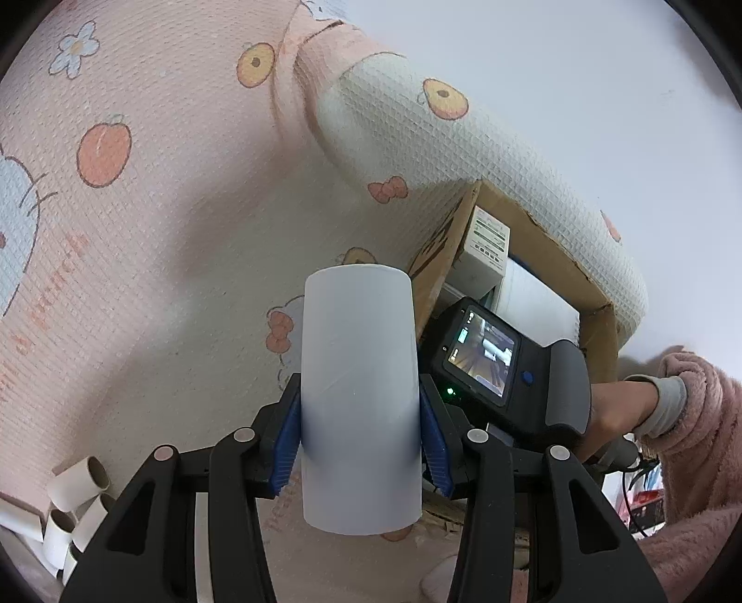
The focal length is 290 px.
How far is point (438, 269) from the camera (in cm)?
20.1
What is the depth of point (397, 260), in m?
0.405
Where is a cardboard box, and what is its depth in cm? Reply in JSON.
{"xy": [545, 256], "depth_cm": 27.4}
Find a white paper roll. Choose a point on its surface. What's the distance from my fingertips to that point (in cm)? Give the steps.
Where the fingertips would meet: at (366, 384), depth ≈ 13.1 cm
White paper roll: at (361, 480), depth ≈ 8.4 cm
Forward = object depth - fingertip depth = 8.4 - 13.1 = -4.7 cm
Right of the fingertips ≈ -0.2 cm
Down from the fingertips ≈ 2.3 cm
Distance = √(forward² + right² + down²) = √((-4.7)² + (-0.2)² + 2.3²) = 5.2 cm
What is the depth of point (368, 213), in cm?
37.7
